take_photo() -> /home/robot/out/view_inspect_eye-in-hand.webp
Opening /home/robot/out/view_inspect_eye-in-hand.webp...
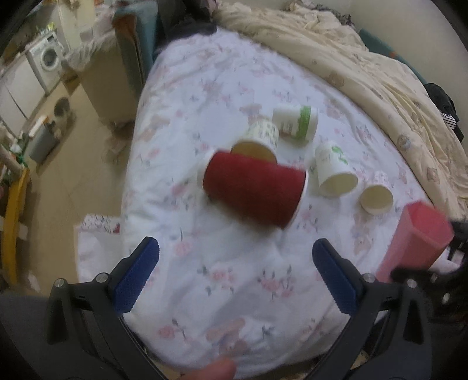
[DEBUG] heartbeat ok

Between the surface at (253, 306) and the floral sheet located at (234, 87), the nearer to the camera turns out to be the surface at (253, 306).
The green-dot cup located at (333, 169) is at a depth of 249 mm.
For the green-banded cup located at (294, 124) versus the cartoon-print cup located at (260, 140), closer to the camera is the cartoon-print cup.
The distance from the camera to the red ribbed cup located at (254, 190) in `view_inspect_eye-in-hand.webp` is 206 mm.
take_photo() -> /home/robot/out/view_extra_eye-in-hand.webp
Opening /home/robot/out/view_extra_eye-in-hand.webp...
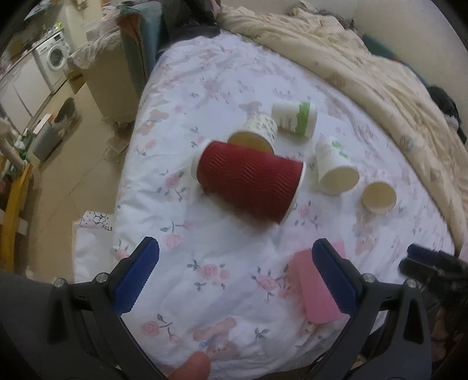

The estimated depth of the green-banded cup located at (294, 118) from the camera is 290 mm.
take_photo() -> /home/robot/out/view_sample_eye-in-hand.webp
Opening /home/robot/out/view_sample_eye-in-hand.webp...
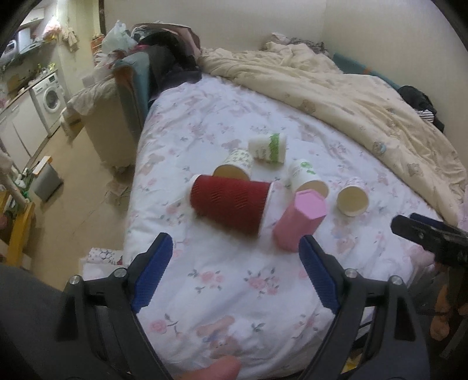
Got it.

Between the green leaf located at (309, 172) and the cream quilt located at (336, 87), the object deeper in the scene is the cream quilt.
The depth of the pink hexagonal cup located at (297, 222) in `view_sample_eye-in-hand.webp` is 232 mm.
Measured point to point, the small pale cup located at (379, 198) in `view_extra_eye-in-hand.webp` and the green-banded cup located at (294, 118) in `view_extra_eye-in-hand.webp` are 214 mm apart.
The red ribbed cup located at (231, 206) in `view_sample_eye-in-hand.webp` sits 258 mm from the camera.
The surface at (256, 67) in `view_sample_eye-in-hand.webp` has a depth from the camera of 683 mm.
